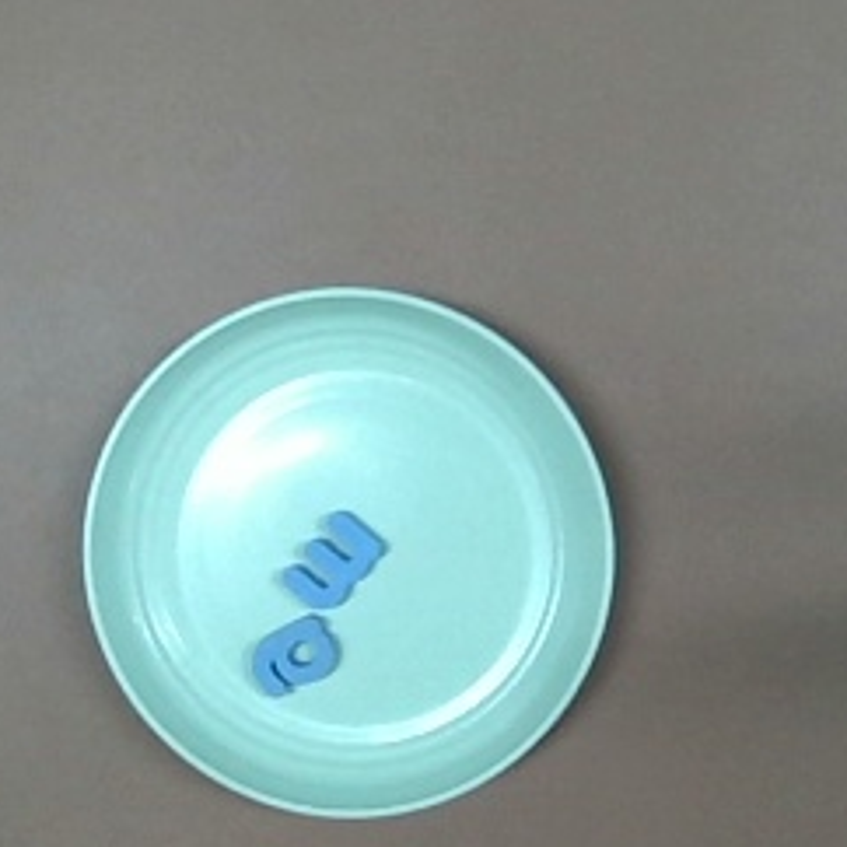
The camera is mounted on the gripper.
**Question:** how wide the pale mint-green round plate is (inches)?
**Answer:** 7.8 inches

